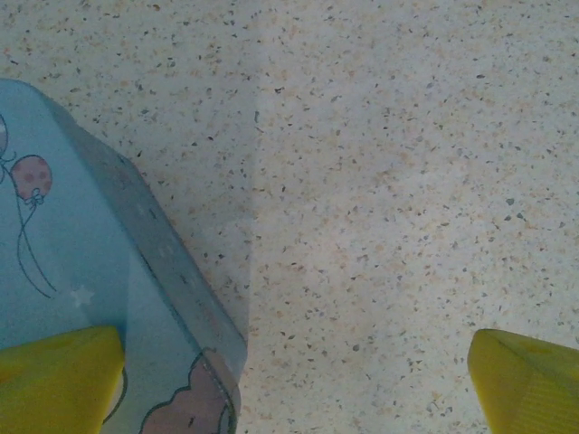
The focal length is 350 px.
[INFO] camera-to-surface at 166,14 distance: 0.189 m
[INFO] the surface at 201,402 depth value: 0.095 m
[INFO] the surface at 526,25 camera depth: 0.195 m
